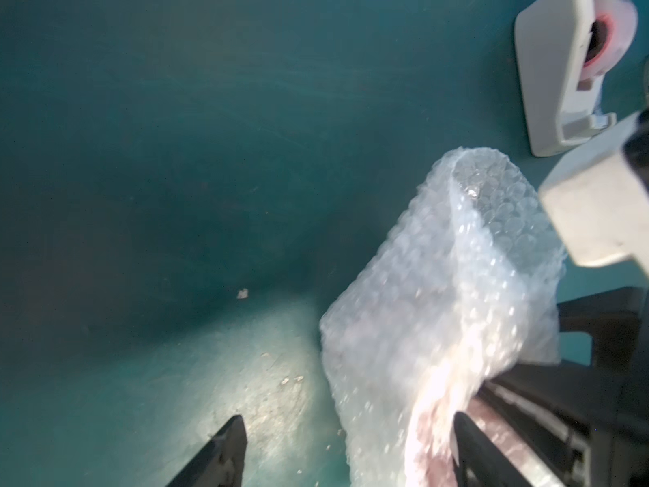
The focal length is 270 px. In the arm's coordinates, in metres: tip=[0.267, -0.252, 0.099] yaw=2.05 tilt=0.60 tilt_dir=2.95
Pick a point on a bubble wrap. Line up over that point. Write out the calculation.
Bubble wrap: at (456, 305)
Going straight down, the gripper lands at: (297, 332)
Offset right in the picture ≈ 0.048 m
Offset up in the picture ≈ 0.028 m
Picture right, in the arm's axes = (cos(yaw), sin(yaw)) = (cos(2.05), sin(2.05)) = (-0.461, 0.887)
Picture up, in the arm's axes = (-sin(yaw), cos(yaw)) = (-0.887, -0.461)
Move = offset right × picture right + offset up × picture up = 0.048 × (-0.461, 0.887) + 0.028 × (-0.887, -0.461) = (-0.047, 0.030) m
Target = tip + move = (0.267, -0.252) + (-0.047, 0.030) = (0.220, -0.222) m
Length of the move = √((-0.047)² + 0.030²) = 0.056 m
Already lined up (within 0.02 m)? 0.056 ≥ 0.02, so no
